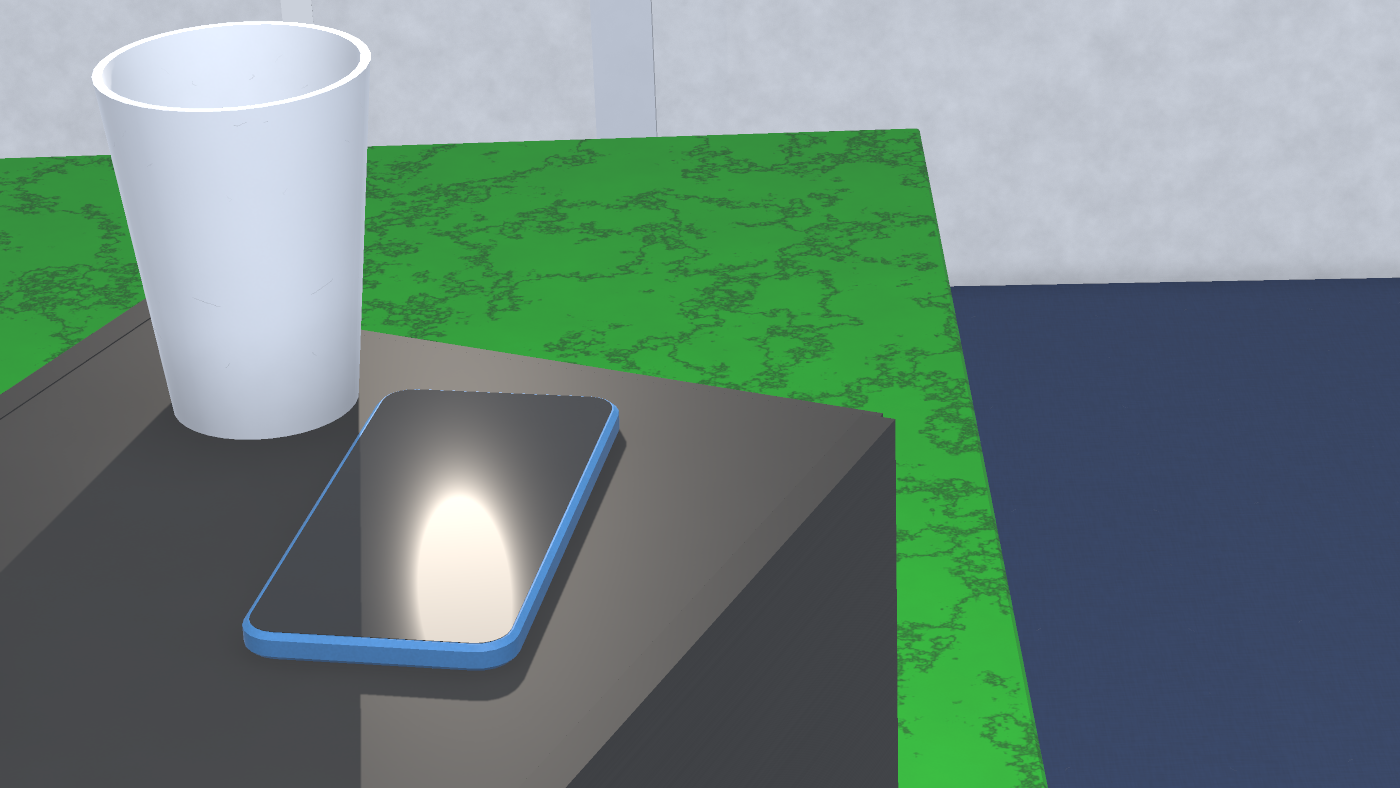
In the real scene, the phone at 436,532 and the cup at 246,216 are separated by 0.1m, point to point.
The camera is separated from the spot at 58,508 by 0.9m.
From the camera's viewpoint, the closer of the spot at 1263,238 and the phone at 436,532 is the phone at 436,532.
